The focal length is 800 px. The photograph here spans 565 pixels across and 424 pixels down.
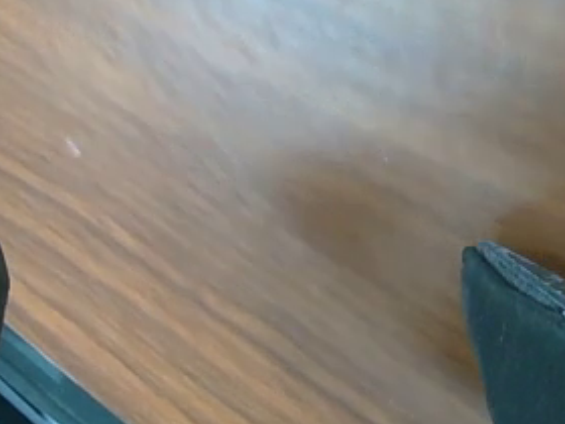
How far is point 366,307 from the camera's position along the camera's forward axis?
0.181 m

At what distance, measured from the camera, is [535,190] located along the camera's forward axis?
6.11 inches

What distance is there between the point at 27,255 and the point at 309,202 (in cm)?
10.0

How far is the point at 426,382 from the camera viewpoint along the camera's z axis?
0.179 meters

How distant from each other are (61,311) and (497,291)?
14.3cm

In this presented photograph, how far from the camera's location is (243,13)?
176mm

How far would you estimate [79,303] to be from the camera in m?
0.229

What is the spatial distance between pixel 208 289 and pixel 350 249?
0.043 m

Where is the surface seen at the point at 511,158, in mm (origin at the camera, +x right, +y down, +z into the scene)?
(44, -10, 156)

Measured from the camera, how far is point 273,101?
0.179 metres

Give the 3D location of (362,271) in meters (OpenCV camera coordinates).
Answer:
(0.017, 0.013, 0.179)

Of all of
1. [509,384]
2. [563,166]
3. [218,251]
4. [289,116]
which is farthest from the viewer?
[218,251]

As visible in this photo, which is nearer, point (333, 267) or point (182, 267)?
point (333, 267)

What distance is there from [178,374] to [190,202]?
49 millimetres

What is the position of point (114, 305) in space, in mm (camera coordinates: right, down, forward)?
(-47, 26, 222)

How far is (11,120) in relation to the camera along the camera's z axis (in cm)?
22.4

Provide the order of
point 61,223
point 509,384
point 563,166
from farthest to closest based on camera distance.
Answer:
point 61,223 > point 563,166 > point 509,384

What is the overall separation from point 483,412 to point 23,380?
151 mm

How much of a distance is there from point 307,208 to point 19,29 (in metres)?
0.098

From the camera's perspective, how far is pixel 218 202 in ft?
0.637

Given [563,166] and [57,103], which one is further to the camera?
[57,103]

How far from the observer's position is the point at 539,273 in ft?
0.414

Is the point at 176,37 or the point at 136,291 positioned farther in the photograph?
the point at 136,291
